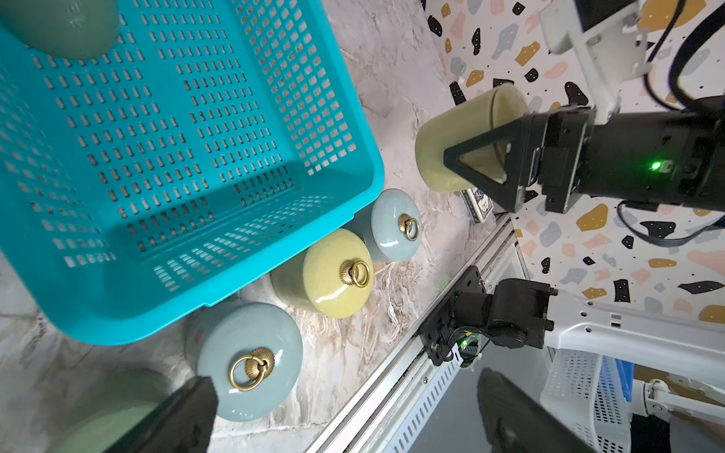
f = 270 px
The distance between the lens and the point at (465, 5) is 23 inches.
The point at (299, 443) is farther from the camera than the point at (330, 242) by 2 inches.
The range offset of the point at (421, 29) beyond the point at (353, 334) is 7 inches.
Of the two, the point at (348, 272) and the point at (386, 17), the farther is the point at (386, 17).
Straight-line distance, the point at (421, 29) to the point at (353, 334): 22 inches.
